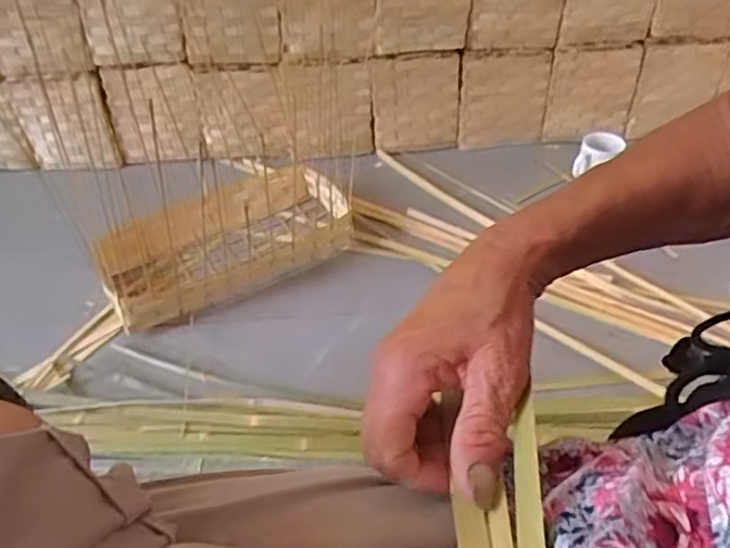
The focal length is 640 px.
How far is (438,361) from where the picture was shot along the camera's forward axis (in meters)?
0.31

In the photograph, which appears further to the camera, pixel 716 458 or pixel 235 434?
pixel 235 434

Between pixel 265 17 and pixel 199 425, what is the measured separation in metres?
0.86

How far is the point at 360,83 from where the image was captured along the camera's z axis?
1.32 metres

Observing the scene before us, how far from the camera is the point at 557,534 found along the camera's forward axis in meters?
0.25

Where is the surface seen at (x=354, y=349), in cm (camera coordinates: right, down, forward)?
(-1.6, 11.8, 100.7)

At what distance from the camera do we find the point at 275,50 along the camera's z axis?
4.425 ft

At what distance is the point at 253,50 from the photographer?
4.449ft

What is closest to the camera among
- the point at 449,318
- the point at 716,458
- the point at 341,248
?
the point at 716,458

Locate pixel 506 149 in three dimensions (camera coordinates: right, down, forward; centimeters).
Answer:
(31.0, -27.2, 141.2)

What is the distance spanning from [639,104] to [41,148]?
4.333ft

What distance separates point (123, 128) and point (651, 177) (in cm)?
130.8

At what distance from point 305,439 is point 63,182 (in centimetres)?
99.0

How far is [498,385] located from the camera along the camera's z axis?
0.30 meters

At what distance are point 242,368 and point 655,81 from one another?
1.00m

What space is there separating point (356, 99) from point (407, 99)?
0.11m

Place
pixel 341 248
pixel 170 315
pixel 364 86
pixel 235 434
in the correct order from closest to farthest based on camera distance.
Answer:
pixel 235 434 → pixel 170 315 → pixel 341 248 → pixel 364 86

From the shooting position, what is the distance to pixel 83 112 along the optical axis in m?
1.35

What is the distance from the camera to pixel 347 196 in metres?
1.19

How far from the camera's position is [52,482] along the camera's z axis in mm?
229

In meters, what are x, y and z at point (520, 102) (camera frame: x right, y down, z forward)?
(0.325, -0.357, 1.347)

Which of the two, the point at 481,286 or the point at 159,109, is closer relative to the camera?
the point at 481,286

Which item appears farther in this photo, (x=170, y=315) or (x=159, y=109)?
(x=159, y=109)
